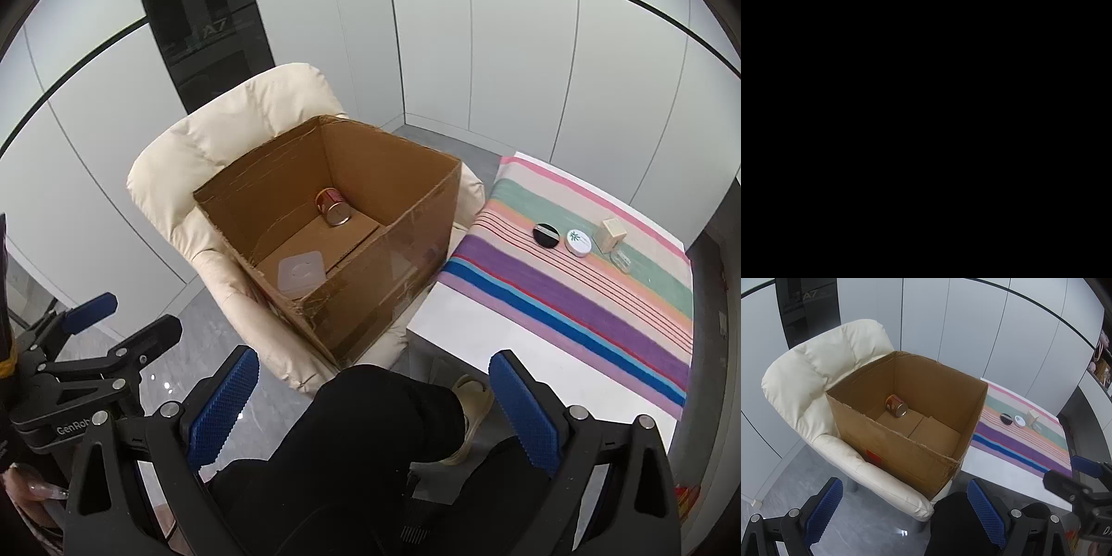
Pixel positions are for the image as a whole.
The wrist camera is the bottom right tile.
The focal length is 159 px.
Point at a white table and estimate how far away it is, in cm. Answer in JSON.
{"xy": [995, 475], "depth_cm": 39.7}
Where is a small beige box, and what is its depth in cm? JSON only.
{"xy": [1032, 416], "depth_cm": 49.2}
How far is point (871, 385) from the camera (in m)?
0.439
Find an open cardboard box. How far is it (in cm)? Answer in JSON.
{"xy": [895, 452], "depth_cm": 28.7}
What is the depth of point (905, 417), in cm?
55.8
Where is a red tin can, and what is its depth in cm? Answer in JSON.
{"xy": [897, 406], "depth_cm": 51.8}
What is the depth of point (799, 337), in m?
0.567
